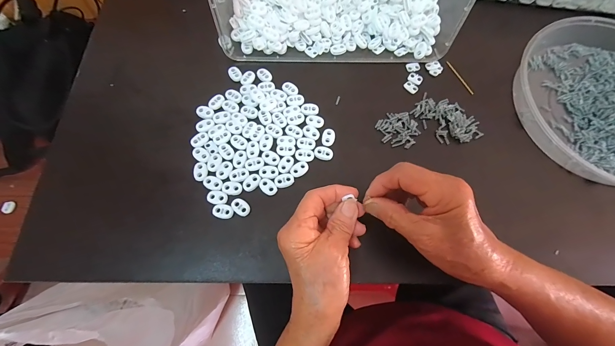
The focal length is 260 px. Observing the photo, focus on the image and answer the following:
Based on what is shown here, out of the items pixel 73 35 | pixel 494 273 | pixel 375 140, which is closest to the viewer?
pixel 494 273

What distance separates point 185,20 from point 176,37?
0.106 feet

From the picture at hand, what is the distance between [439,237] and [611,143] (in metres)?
0.304

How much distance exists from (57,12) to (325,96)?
2.214 feet

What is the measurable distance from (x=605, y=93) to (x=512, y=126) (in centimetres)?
12.6

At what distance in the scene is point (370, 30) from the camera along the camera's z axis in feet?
1.204

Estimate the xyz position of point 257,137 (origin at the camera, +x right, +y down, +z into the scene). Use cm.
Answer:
(-6.0, -4.3, 32.1)

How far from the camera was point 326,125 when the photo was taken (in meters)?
0.330

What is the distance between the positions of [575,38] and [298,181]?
0.511 m

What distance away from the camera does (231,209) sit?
29.1 cm

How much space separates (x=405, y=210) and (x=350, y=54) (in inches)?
9.53

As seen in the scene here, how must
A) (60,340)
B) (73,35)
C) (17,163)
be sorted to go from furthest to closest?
(73,35)
(17,163)
(60,340)

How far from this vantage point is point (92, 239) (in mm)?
273

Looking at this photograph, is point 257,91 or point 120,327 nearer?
point 257,91

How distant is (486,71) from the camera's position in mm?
349

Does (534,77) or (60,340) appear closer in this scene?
(534,77)

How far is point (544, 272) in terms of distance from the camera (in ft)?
0.726

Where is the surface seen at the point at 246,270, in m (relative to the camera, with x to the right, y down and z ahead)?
(-0.065, 0.103, 0.277)

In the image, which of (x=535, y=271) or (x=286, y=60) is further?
(x=286, y=60)

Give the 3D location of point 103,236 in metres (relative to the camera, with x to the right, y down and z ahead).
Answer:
(-0.213, 0.066, 0.276)

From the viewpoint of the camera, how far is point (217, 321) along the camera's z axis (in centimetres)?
89.2

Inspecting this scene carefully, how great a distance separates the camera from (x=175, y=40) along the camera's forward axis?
14.68 inches

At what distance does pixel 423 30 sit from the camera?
1.163 ft
